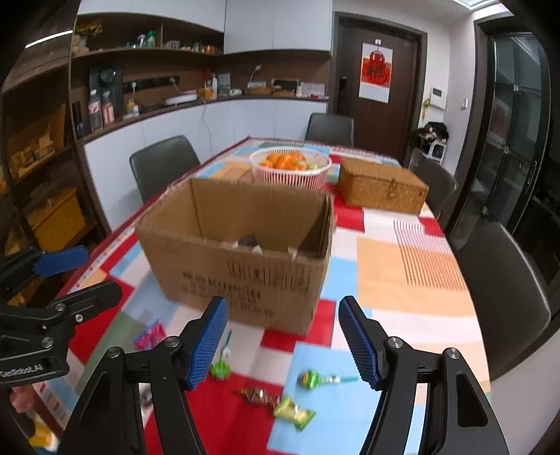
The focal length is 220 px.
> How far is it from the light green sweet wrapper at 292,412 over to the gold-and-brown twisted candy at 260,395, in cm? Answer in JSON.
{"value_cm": 4.2}
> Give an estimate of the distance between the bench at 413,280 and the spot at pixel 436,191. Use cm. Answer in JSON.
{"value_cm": 48.6}
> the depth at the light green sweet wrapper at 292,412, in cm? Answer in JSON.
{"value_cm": 18.4}
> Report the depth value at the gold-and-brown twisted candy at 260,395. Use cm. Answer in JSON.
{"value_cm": 20.0}
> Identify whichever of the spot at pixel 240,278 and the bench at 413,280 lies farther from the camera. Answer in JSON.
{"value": "bench at 413,280"}
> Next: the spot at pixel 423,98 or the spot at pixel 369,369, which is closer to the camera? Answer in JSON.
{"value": "spot at pixel 369,369"}
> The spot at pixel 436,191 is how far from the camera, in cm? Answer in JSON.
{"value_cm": 63.3}
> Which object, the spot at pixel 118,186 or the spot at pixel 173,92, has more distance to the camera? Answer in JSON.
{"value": "spot at pixel 173,92"}
